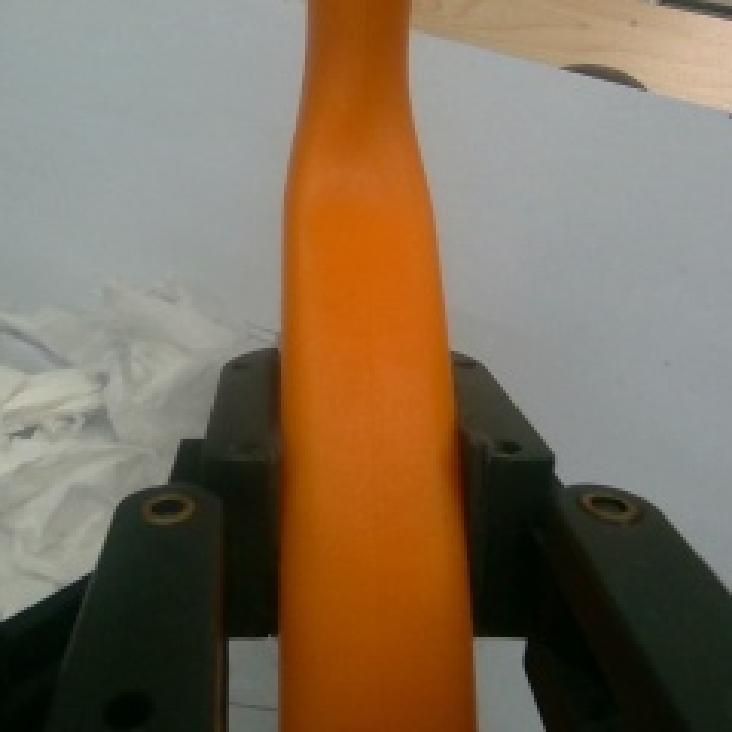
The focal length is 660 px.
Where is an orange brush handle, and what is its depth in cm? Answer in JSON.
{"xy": [376, 632], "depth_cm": 7.3}
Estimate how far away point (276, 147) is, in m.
0.26
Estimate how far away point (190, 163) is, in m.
0.26
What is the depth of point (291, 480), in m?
0.08
